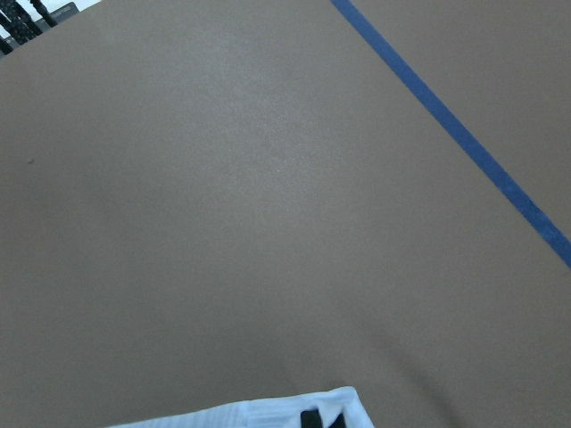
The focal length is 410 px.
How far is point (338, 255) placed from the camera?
22.2 cm

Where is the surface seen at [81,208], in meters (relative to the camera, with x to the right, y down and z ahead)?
(-0.118, -0.003, 0.237)

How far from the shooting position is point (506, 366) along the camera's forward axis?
20.3 cm

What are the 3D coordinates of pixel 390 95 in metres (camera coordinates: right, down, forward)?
(0.062, -0.070, 0.248)

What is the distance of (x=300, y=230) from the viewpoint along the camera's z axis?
0.745ft

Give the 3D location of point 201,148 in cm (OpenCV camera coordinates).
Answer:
(-5.1, -3.8, 24.4)

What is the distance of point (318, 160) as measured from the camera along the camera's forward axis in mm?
238

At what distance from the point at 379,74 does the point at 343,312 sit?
144 millimetres

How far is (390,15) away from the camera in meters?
0.26

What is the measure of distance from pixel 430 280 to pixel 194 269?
126 mm

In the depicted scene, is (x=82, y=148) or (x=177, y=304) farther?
(x=82, y=148)

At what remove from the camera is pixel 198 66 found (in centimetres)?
26.0

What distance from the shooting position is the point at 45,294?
0.22m

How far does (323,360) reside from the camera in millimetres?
207

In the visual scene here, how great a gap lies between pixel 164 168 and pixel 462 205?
170 mm

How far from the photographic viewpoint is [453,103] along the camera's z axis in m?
0.24

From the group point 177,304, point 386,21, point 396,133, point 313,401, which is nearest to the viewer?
point 313,401

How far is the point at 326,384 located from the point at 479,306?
0.09 m

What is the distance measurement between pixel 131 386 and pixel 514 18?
0.31 m

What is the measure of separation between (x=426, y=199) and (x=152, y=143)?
16.3 cm

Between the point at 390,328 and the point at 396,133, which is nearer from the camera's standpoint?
the point at 390,328

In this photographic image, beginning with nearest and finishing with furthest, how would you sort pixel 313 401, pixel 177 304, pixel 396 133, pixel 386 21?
pixel 313 401 → pixel 177 304 → pixel 396 133 → pixel 386 21

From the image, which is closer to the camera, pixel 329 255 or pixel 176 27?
pixel 329 255
